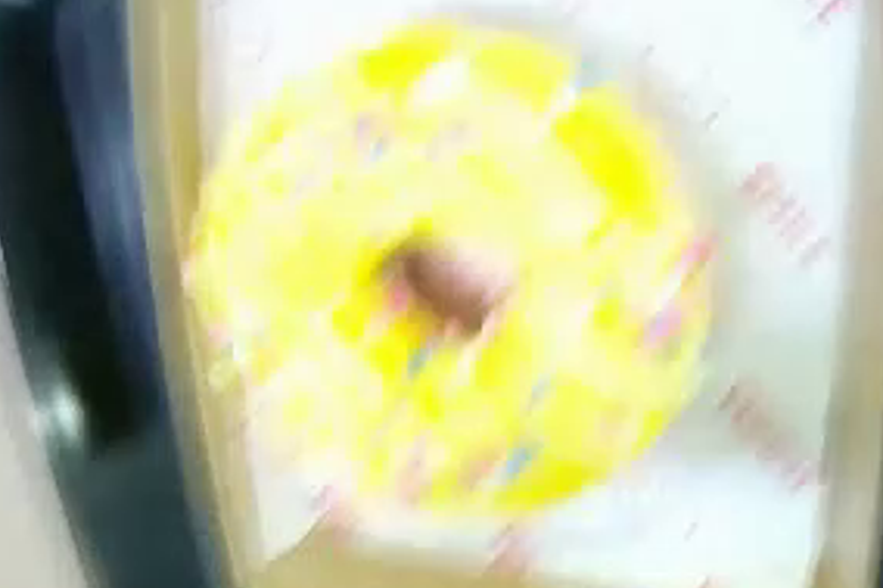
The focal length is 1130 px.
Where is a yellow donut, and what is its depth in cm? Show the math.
Location: (452, 284)
Opposite edges: (342, 60), (553, 501)
Apparent span = √((553 - 342)² + (501 - 60)²) = 489 px
Actual span ≈ 8.4 cm
Distance from the camera = focal length · actual span / apparent span = 1130 · 8.4 / 489 = 19.4 cm
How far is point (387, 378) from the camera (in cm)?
19.5
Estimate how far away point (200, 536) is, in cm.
28.0
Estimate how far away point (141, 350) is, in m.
0.260
